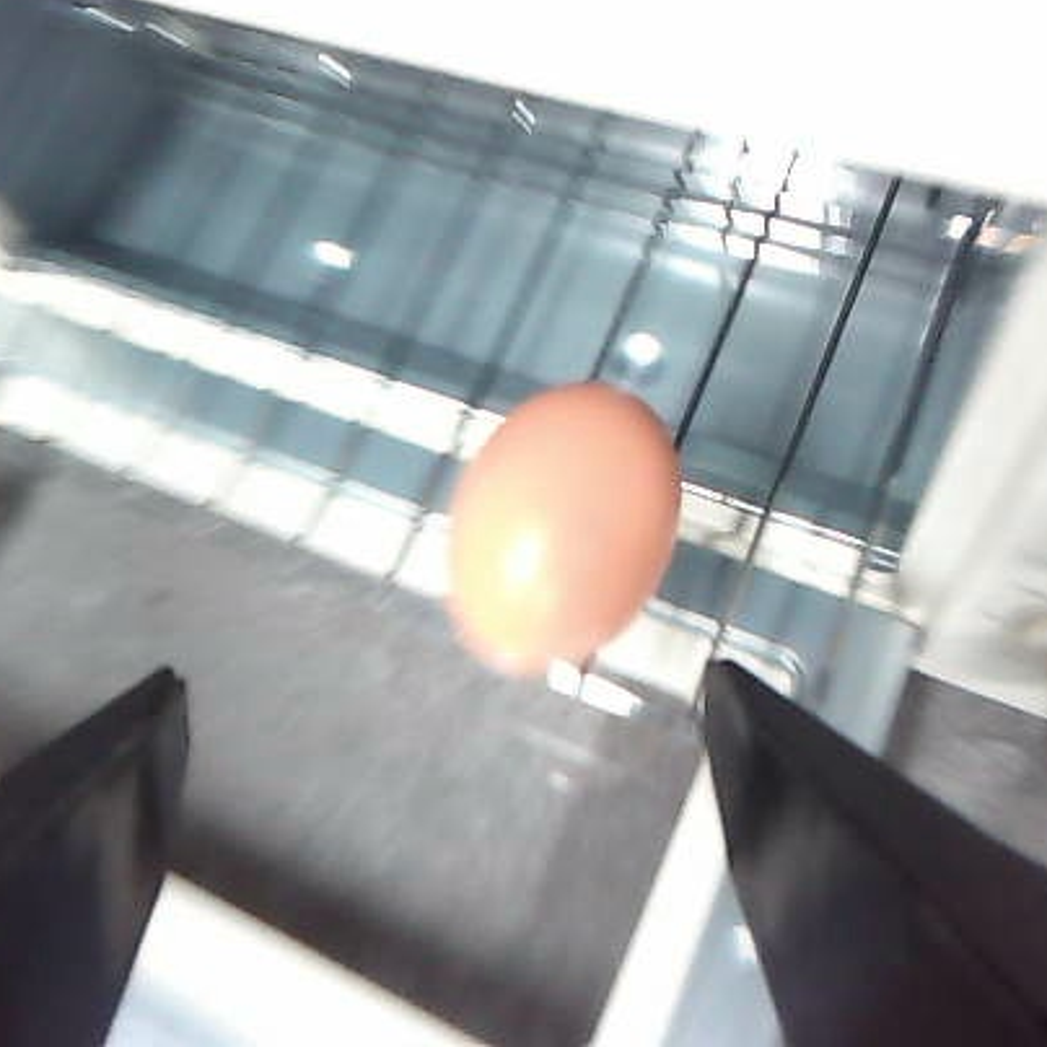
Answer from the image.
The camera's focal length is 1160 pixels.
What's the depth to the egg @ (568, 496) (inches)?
roughly 9.4 in
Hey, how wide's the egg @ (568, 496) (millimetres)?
roughly 48 mm
